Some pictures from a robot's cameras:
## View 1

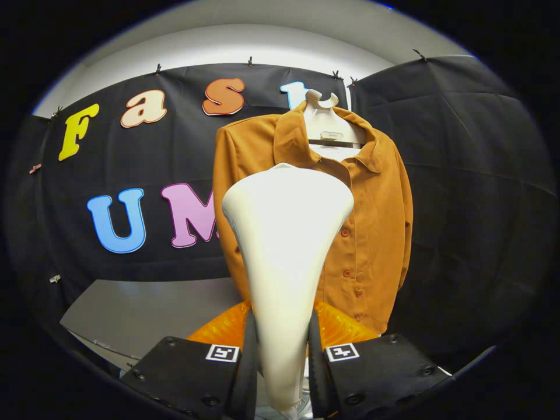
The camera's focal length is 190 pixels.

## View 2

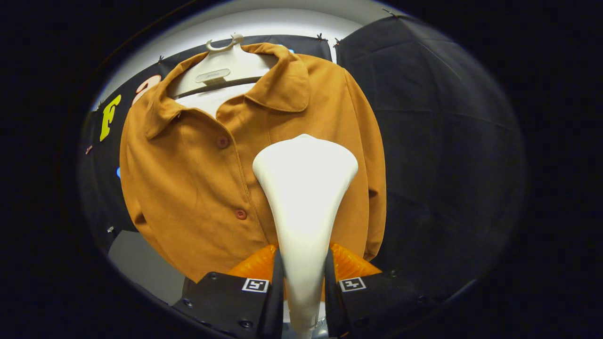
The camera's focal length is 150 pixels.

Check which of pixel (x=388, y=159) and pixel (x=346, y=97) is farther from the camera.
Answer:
pixel (x=388, y=159)
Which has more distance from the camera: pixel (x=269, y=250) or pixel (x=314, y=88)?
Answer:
pixel (x=314, y=88)
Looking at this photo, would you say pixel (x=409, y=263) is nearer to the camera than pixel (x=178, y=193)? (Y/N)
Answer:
N
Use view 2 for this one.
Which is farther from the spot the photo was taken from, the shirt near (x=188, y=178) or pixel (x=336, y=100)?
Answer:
pixel (x=336, y=100)
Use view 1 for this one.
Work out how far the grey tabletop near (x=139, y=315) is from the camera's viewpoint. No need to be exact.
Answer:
approximately 27 cm
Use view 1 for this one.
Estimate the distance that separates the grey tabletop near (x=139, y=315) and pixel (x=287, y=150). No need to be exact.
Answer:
approximately 50 cm
